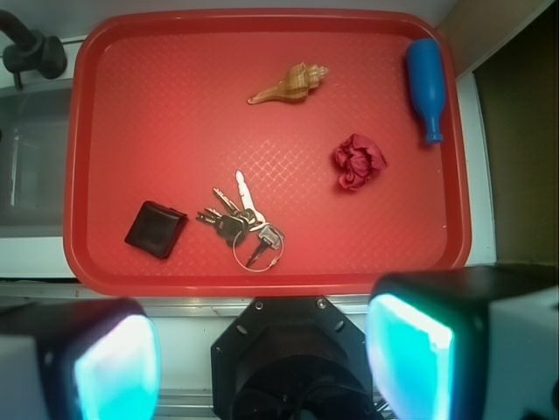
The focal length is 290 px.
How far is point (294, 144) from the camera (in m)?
0.302
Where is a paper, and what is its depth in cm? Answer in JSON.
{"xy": [357, 162], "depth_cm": 26.2}
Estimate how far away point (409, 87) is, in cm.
30.8
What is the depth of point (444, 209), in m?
0.300
